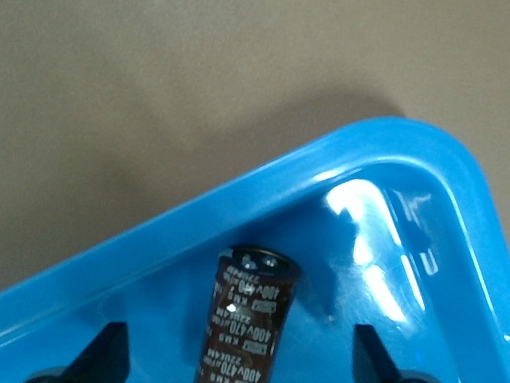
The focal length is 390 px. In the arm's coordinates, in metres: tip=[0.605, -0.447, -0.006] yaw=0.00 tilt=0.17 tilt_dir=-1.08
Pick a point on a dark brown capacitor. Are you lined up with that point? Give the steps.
Dark brown capacitor: at (241, 339)
Going straight down, the gripper lands at: (240, 345)
Gap right in the image ≈ 0.000 m
Gap up in the image ≈ 0.022 m
Image right, in the arm's axes = (cos(yaw), sin(yaw)) = (cos(0.00), sin(0.00)) = (1.000, 0.000)
Image up, in the arm's axes = (-sin(yaw), cos(yaw)) = (0.000, 1.000)
Move = gap right × image right + gap up × image up = 0.000 × (1.000, 0.000) + 0.022 × (0.000, 1.000) = (0.000, 0.022) m
Goal = tip + move = (0.605, -0.447) + (0.000, 0.022) = (0.605, -0.425) m
Length of the move = √(0.000² + 0.022²) = 0.022 m
Lined up (within 0.02 m)? 0.022 ≥ 0.02, so no
